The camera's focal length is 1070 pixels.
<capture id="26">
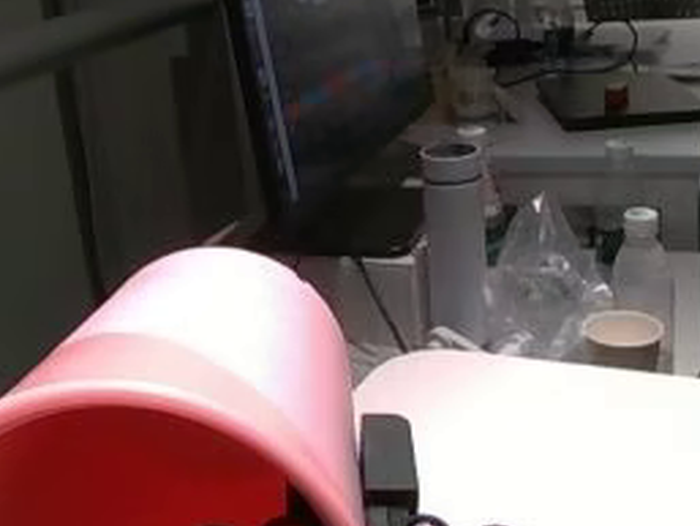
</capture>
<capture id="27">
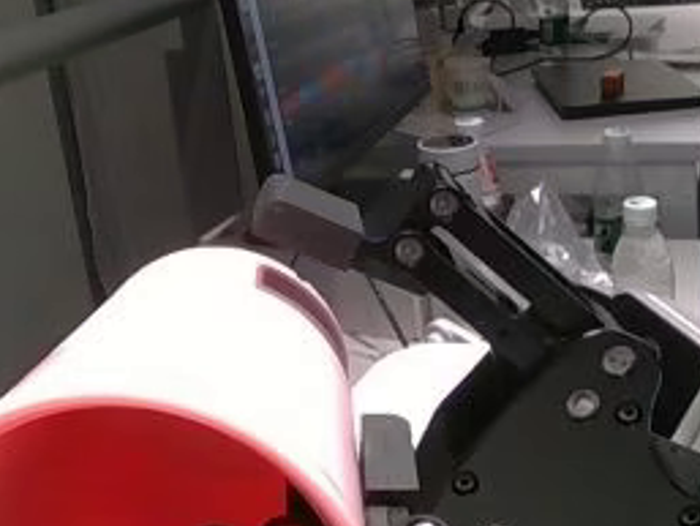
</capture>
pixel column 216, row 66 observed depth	132 centimeters
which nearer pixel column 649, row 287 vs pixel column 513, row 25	pixel column 649, row 287
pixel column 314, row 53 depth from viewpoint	111 centimeters
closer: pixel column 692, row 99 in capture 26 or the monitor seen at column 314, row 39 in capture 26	the monitor seen at column 314, row 39 in capture 26
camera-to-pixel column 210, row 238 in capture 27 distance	133 centimeters
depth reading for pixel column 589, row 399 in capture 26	72 centimeters
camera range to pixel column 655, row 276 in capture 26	106 centimeters
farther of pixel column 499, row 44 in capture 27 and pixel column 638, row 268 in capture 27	pixel column 499, row 44 in capture 27
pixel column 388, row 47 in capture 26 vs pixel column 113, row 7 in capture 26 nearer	pixel column 113, row 7 in capture 26
